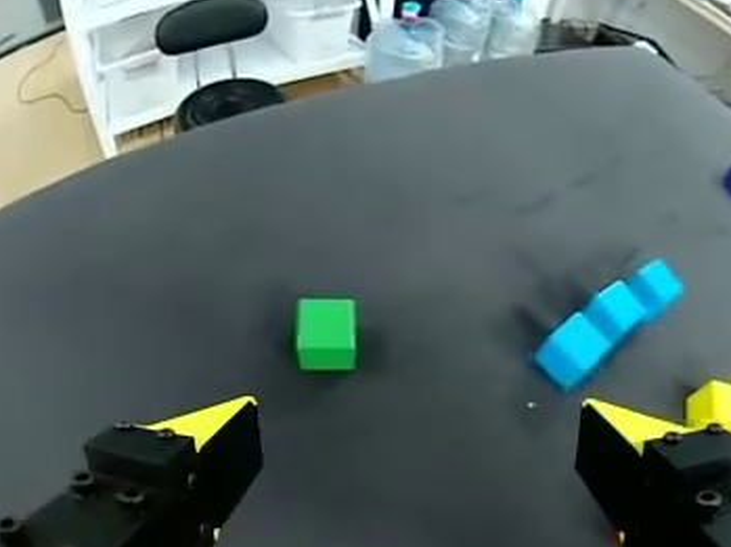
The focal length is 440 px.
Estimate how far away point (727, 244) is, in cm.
37.8
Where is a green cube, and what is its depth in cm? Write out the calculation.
Pixel: (325, 332)
Opposite edges: (325, 298), (325, 372)
Size in the image = 372 - 298 = 74 px
True size ~ 4.1 cm
Depth = focal length * true size / size in the image = 440 * 4.1 / 74 = 24.4 cm
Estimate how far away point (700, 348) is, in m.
0.289
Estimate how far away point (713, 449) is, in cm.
6.4
